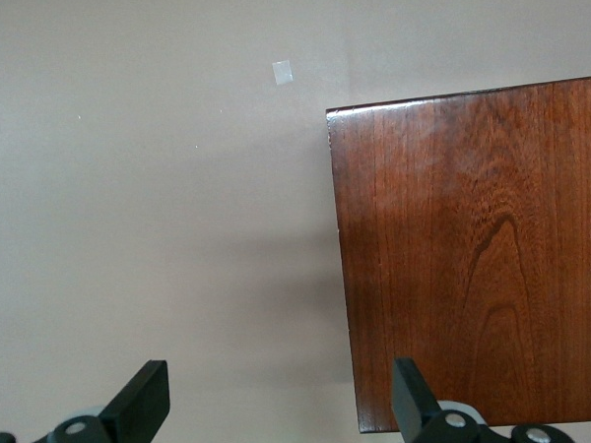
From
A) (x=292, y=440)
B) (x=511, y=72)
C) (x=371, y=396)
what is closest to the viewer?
(x=371, y=396)

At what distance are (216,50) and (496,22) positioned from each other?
38.6 cm

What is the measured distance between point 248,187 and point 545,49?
0.452 metres

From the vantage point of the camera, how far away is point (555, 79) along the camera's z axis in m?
0.510

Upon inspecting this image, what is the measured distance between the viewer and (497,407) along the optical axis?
391 mm

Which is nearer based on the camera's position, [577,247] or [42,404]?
[577,247]

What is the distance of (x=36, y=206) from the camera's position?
62.3cm

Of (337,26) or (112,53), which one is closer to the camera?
(337,26)

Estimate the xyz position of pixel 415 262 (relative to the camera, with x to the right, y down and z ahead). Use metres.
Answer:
(0.117, 0.040, 0.368)

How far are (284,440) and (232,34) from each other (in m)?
0.667

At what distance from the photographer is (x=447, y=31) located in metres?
0.512

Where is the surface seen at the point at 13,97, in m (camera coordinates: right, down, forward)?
(-0.428, -0.187, 0.591)

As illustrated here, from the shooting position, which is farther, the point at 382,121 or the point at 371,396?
the point at 371,396

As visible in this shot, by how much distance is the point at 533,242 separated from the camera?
1.157 ft

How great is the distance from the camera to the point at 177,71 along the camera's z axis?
1.832ft

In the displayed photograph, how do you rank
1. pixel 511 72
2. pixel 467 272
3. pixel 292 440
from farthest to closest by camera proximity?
1. pixel 292 440
2. pixel 511 72
3. pixel 467 272

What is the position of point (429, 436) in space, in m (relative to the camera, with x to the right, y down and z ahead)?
(0.035, 0.056, 0.097)

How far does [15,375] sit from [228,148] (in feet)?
1.883

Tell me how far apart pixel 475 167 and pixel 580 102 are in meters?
0.103

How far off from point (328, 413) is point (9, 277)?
0.592 metres

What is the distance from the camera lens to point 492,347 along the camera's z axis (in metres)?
0.377

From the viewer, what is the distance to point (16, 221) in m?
0.632

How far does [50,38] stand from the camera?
0.567 meters
